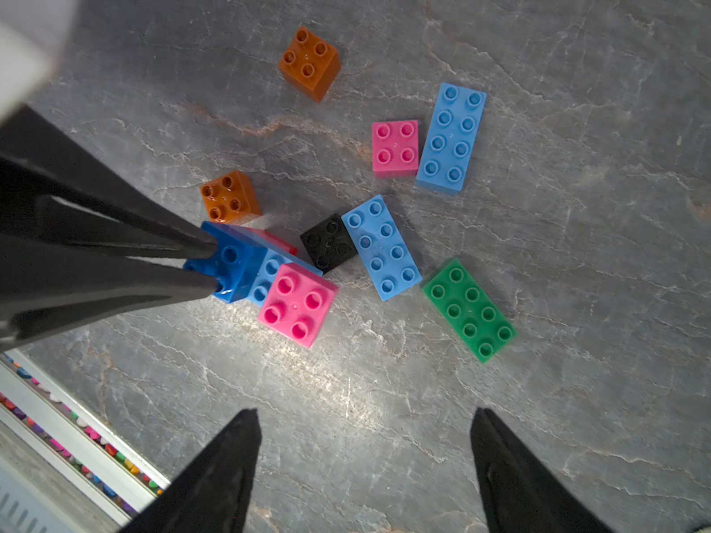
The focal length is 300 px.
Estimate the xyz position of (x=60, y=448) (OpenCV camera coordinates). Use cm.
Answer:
(-25.7, 14.7, 27.1)

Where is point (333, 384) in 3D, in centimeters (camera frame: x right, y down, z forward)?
(-1.6, 8.5, 23.5)

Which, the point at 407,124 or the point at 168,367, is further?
the point at 168,367

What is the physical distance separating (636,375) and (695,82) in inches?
7.65

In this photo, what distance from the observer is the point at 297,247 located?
23.4 centimetres

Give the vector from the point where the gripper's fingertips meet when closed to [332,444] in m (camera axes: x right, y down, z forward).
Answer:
(-0.021, 0.081, 0.141)

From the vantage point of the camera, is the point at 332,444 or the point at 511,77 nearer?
the point at 511,77

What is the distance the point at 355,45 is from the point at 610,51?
0.181 metres

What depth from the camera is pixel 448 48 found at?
215mm

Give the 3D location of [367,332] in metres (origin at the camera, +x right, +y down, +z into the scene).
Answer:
(0.010, 0.046, 0.231)

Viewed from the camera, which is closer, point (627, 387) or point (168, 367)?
point (627, 387)

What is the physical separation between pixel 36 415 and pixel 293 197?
0.287 meters

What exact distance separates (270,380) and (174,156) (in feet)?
0.606

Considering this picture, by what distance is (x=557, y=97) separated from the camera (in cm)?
20.7

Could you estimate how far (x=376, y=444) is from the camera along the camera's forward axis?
234 millimetres

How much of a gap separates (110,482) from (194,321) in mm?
154

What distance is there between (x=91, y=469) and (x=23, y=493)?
0.062 metres

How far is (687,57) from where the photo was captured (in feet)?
0.644

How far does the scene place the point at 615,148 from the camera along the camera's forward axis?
204 millimetres

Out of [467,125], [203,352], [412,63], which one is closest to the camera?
[467,125]

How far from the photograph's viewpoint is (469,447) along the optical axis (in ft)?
0.741

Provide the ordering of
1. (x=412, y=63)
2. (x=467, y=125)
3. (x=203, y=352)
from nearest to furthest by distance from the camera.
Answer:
(x=467, y=125), (x=412, y=63), (x=203, y=352)

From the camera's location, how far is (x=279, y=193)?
234 mm

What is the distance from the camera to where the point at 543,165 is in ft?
0.692

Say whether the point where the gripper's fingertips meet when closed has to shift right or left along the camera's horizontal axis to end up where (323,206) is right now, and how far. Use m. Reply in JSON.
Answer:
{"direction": "left", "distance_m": 0.027}

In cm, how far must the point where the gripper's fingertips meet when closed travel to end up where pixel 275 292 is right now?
8.2

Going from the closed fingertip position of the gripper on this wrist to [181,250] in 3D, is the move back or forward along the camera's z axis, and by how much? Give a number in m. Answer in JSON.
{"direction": "forward", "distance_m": 0.030}
